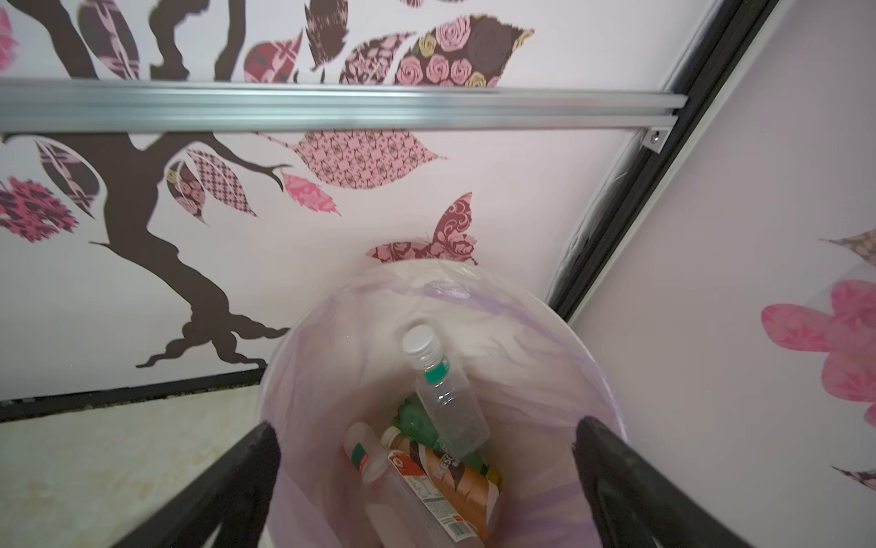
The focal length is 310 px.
Input: In image terms, is the green bottle at column 412, row 420 left of the end effector?
Output: yes
Input: Would the hand remain short of the green bottle at column 412, row 420 following a 0.1 meters forward move along its axis?
Output: yes
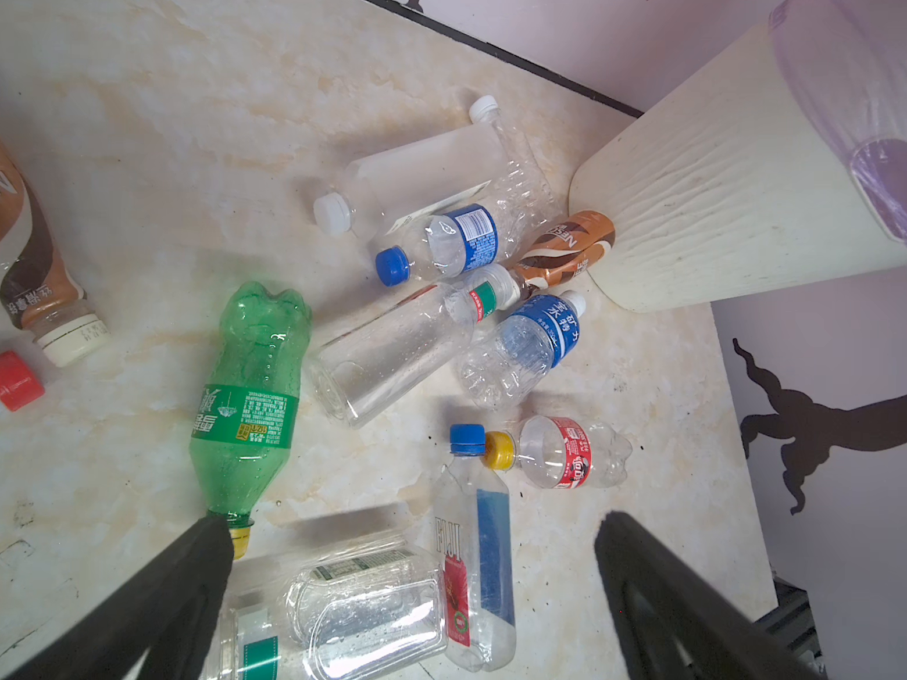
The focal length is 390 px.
Input: In image terms, is the green bottle at column 251, row 401 left of the end effector?
Output: yes
Input: Would the hand remain short of the green bottle at column 251, row 401 following a 0.27 meters forward move along its axis?
Output: no
